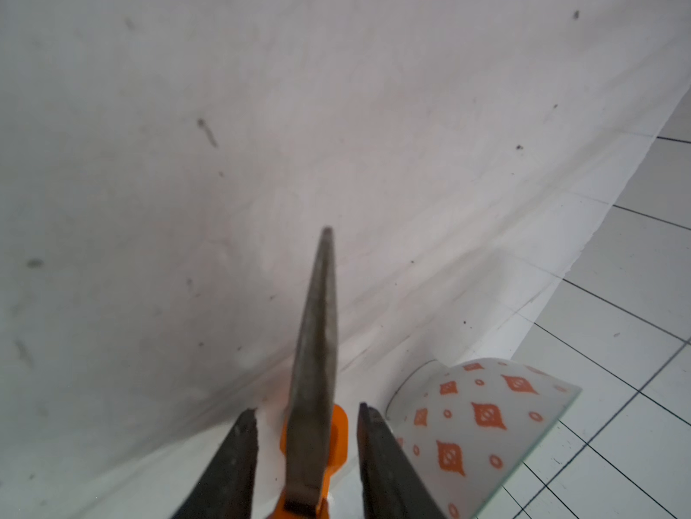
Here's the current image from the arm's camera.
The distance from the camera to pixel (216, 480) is 0.063m.
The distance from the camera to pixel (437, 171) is 0.098m.
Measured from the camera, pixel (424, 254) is 0.119m away.
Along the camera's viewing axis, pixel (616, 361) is 0.389m out.
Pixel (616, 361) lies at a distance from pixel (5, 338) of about 0.520m.
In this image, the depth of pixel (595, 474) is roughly 0.418m.
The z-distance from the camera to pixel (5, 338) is 0.042m.
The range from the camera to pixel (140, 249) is 0.050m.
